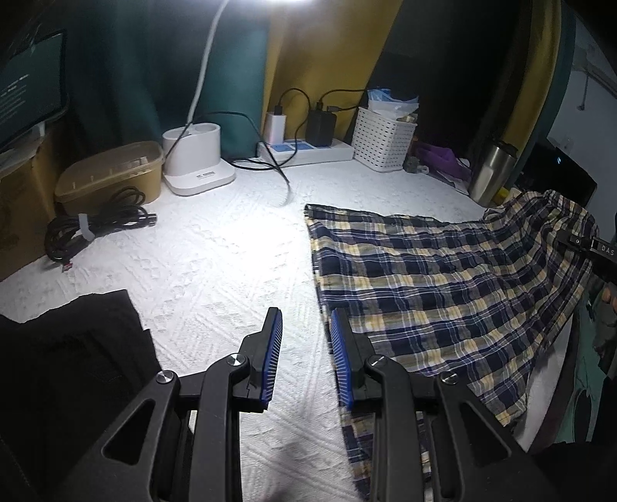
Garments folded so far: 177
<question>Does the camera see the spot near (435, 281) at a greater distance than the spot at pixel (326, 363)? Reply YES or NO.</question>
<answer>YES.</answer>
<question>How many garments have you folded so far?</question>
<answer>I have folded 177 garments so far.</answer>
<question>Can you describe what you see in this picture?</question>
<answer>A two-fingered gripper is over a white-covered table with plaid fabric spread on it, a dark cloth to the left, and a lamp, a basket, a plastic container and cables towards the back.</answer>
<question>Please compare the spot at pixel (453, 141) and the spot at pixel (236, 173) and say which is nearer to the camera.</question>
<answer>I'd say the spot at pixel (236, 173).</answer>
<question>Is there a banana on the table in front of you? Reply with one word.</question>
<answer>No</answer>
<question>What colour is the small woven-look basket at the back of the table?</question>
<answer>White</answer>
